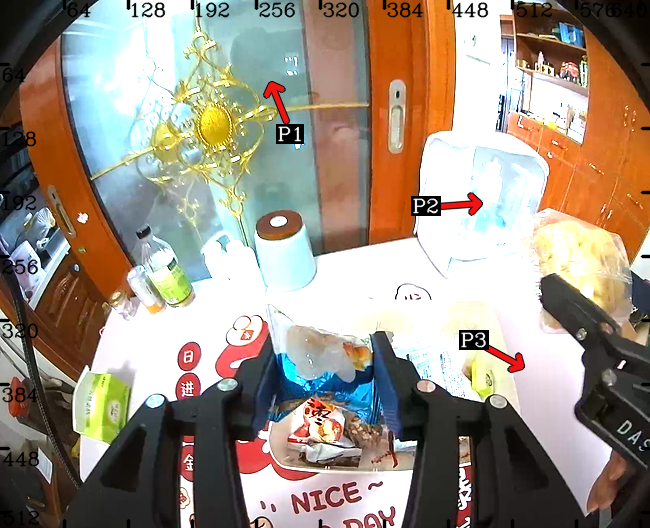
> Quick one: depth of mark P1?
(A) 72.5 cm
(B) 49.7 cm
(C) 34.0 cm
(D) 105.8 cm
(C)
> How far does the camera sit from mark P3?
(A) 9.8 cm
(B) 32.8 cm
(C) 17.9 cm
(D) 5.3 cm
(B)
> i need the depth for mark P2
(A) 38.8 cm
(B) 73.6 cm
(A)
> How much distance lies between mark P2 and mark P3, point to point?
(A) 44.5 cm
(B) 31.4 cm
(B)
